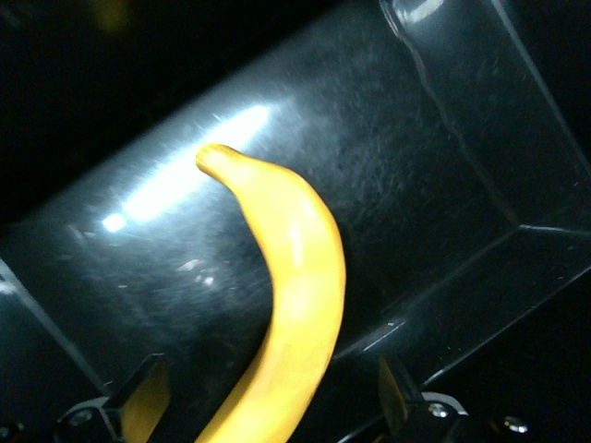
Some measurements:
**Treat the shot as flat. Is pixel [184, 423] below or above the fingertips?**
Pixel [184, 423] appears below the fingertips in the shot.

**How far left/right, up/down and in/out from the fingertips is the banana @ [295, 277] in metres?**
Shift 0.009 m to the right, 0.040 m up and 0.002 m back.

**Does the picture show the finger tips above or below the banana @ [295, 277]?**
The finger tips appear below the banana @ [295, 277] in the picture.

